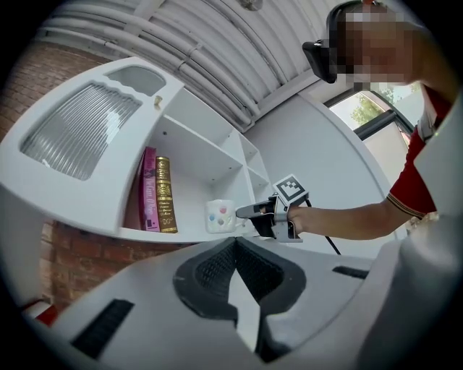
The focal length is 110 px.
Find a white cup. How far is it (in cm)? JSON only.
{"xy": [219, 216], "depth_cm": 28.7}
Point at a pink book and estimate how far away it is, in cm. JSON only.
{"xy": [147, 189], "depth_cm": 22.9}
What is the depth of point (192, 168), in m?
0.49
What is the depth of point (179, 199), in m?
0.45
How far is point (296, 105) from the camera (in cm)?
108.2
